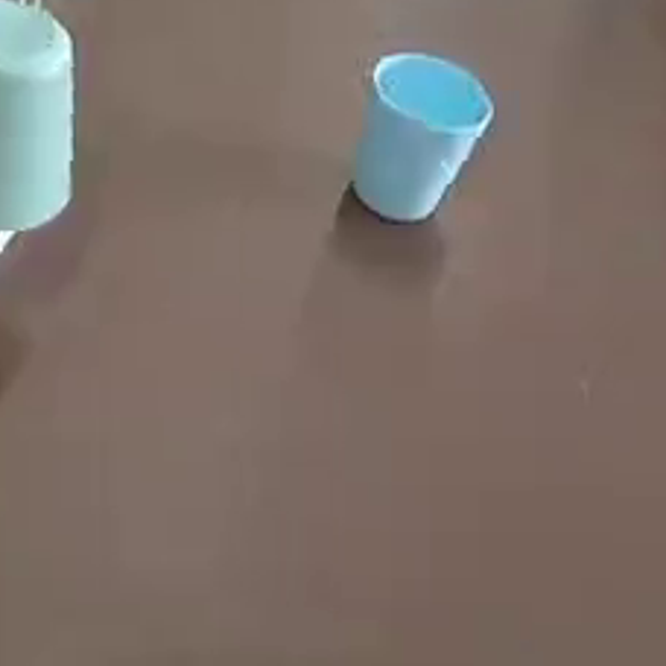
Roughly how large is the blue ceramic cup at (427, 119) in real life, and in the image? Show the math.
Real size ≈ 10.5 cm
Endpoints: (410, 220), (438, 59)
Size in pixels = √((438 - 410)² + (220 - 59)²) = 163 px
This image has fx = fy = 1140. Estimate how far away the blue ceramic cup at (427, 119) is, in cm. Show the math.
Distance from the camera = focal length × real size / size in pixels = 1140 × 10.5 / 163 = 73.4 cm
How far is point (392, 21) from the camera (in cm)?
90.9
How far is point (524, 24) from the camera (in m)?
0.968
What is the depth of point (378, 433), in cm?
60.9
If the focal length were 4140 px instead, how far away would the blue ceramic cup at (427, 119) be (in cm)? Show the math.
Distance from the camera = focal length × real size / size in pixels = 4140 × 10.5 / 163 = 266.7 cm
